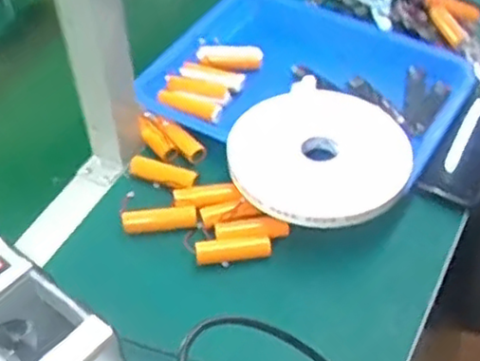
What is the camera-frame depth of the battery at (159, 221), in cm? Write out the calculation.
Opposite edges: (121, 223), (197, 216)
True span across the line of sight ≈ 7.6 cm
Span in the image = √((197 − 121)² + (223 − 216)²) = 76 px
Focal length ≈ 690 px
Distance = focal length × true span / span in the image = 690 × 7.6 / 76 = 69.0 cm
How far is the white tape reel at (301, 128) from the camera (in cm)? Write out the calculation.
Opposite edges: (225, 151), (412, 151)
True span across the line of sight ≈ 18.9 cm
Span in the image = 412 − 225 = 187 px
Distance = focal length × true span / span in the image = 690 × 18.9 / 187 = 69.7 cm
